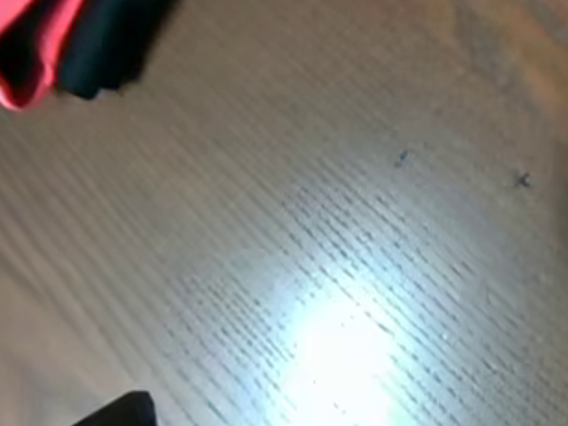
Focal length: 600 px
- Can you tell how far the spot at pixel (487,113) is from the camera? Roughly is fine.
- 17 centimeters
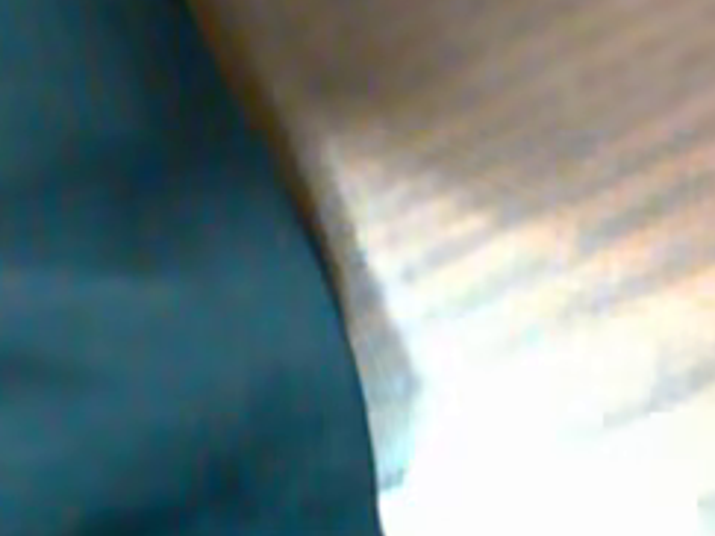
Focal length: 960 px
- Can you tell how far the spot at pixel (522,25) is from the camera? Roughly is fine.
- 14 centimeters
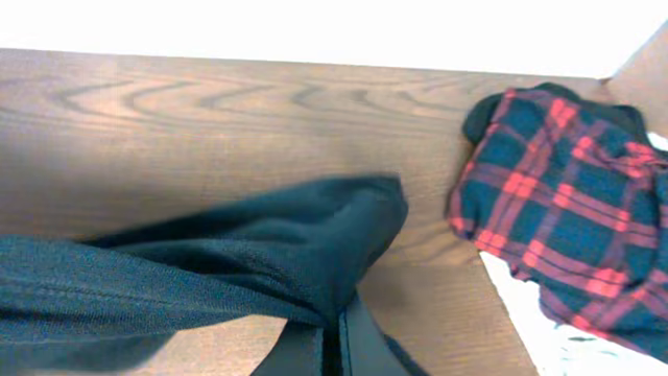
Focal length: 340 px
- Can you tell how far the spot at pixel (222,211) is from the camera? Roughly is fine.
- 40 centimeters
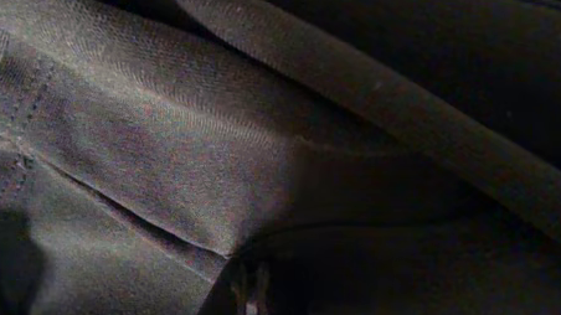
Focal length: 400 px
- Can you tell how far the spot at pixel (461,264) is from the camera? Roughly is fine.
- 9 centimeters
